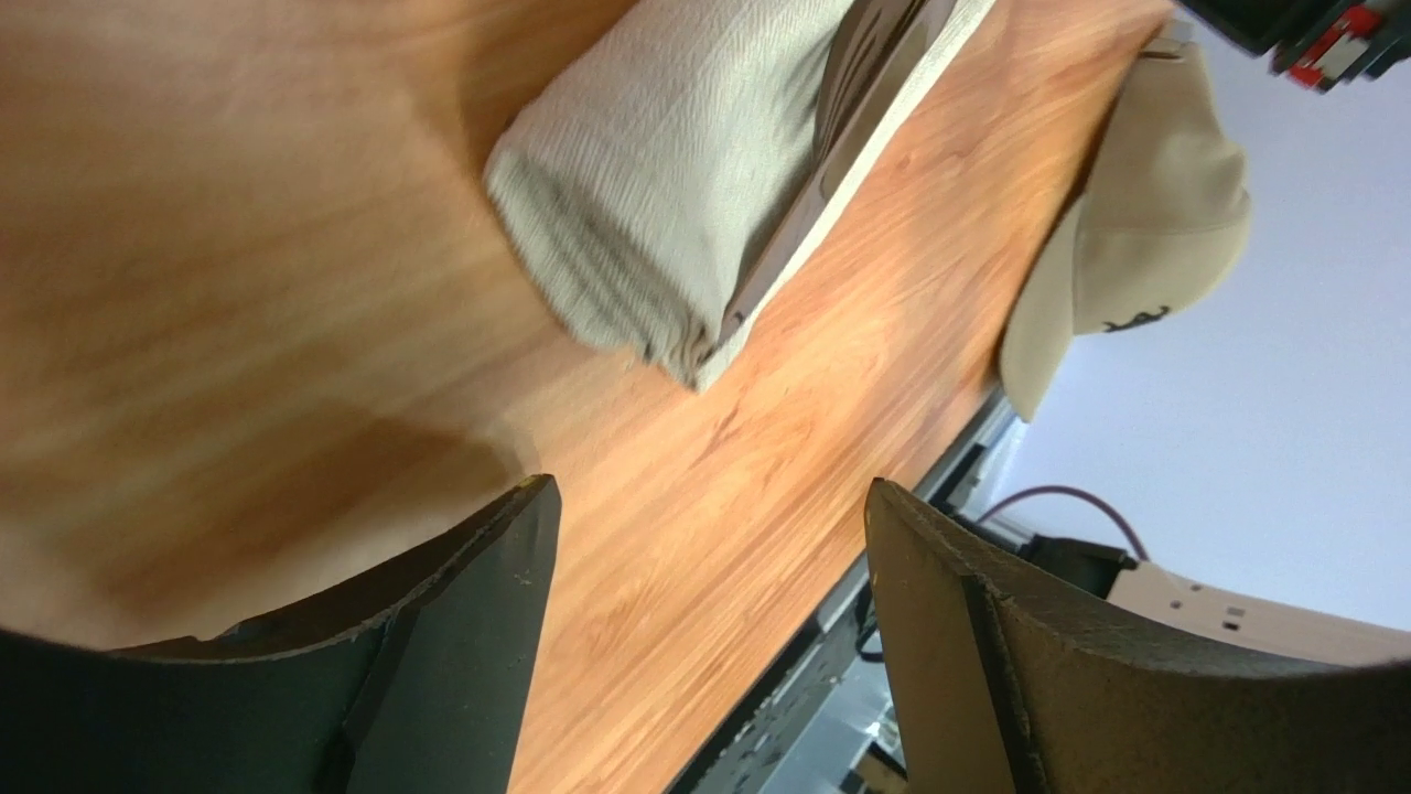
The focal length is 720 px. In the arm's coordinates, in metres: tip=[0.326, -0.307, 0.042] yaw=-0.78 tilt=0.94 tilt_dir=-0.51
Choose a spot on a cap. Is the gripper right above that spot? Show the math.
Cap: at (1143, 214)
Where the gripper would land: (595, 429)
Error right in the image ~ 0.423 m
Error up in the image ~ -0.074 m (measured parallel to the ground, though from here the point appears above the landing spot)
Image right, in the arm's axes = (cos(yaw), sin(yaw)) = (cos(-0.78), sin(-0.78)) = (0.711, -0.703)
Image up, in the arm's axes = (-sin(yaw), cos(yaw)) = (0.703, 0.711)
Move = error right * image right + error up * image up = 0.423 * (0.711, -0.703) + (-0.074) * (0.703, 0.711) = (0.249, -0.350) m
Goal = tip + move = (0.326, -0.307) + (0.249, -0.350) = (0.575, -0.657) m
Distance to move = sqrt(0.249**2 + (-0.350)**2) = 0.430 m
Lined up (within 0.02 m)? 0.430 >= 0.02, so no
